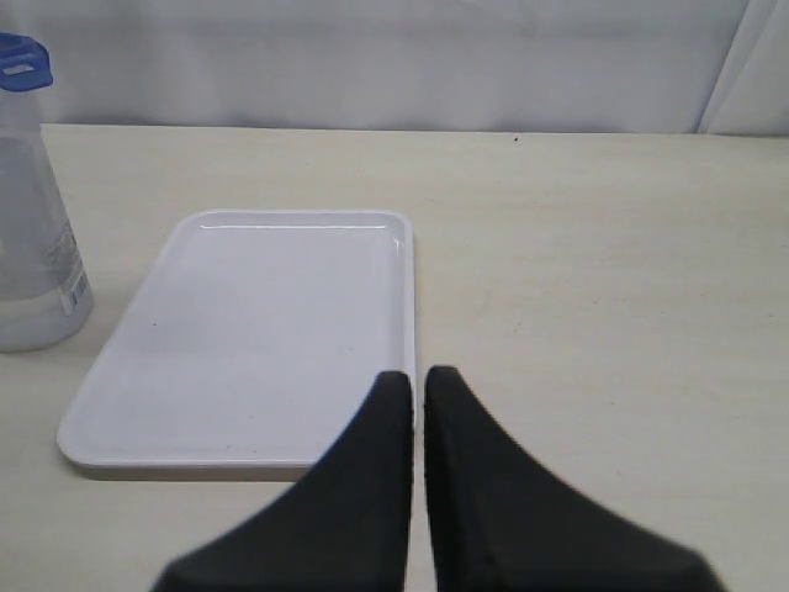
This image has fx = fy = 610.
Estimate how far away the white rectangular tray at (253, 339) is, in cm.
40.5
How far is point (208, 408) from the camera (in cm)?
36.1
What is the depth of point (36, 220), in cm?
36.7
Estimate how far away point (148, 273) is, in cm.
46.6
